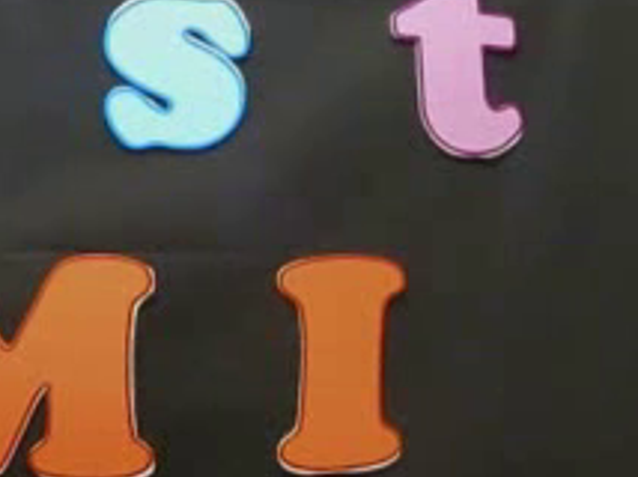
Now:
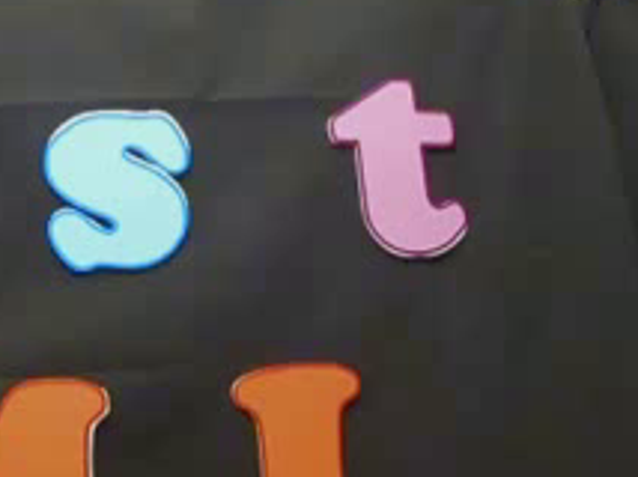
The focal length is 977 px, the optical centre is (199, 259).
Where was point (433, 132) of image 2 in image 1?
[495, 35]
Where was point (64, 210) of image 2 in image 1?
[121, 88]
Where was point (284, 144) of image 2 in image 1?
[345, 35]
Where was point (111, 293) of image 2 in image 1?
[163, 173]
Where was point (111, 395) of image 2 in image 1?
[157, 274]
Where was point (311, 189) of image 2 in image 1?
[369, 81]
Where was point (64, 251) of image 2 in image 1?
[118, 129]
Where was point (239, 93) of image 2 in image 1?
out of view
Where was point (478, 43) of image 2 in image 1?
out of view
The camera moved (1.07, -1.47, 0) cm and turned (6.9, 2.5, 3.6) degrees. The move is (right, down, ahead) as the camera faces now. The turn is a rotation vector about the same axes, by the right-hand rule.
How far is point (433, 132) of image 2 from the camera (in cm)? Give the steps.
In image 1: (495, 35)
Lens distortion: too large to triangulate
Estimated depth ≈ 146.4 cm
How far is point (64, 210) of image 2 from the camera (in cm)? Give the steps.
In image 1: (121, 88)
Lens distortion: too large to triangulate
Estimated depth ≈ 136.8 cm
